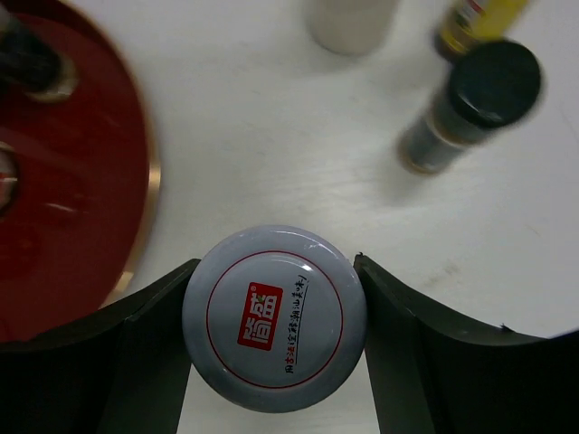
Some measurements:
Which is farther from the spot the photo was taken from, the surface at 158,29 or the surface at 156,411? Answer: The surface at 158,29.
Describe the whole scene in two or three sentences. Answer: A black two-fingered gripper holds a round, pale-topped object, marked with a red square label and a thin red ring, above a white surface. A dark red, round-edged tray or board with a lighter rim is on the left, with dark items on it. Towards the top right are a whitish cylindrical item, something yellow, and a clear container with a dark lid, all out of focus.
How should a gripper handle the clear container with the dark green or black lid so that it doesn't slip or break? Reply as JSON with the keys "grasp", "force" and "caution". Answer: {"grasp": "close the fingers around the sides of the body, below the lid", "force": "gentle but firm", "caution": "the clear body may be glass, so avoid squeezing hard or knocking it against its neighbours"}
